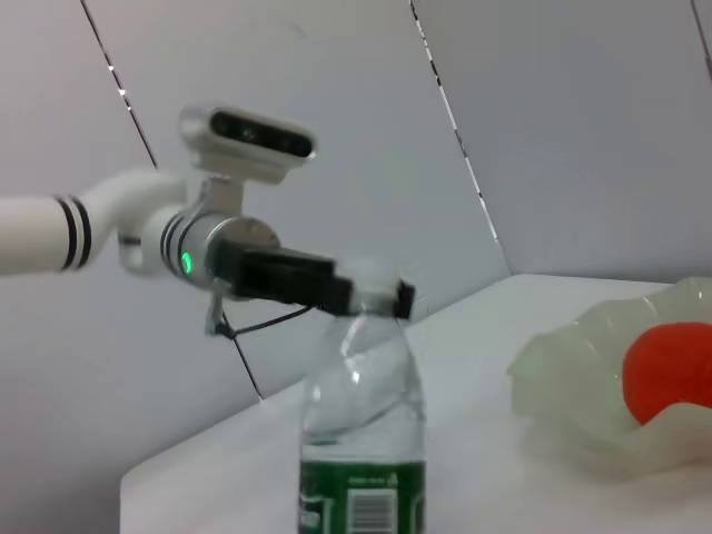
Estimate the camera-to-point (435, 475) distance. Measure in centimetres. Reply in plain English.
Approximately 52cm.
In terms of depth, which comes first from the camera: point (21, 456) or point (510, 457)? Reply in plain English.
Point (510, 457) is closer to the camera.
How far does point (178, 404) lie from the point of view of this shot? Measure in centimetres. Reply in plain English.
That's 89cm.
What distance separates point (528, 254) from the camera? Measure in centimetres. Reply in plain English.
About 95cm.
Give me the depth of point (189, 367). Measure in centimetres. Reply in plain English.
89cm or so.
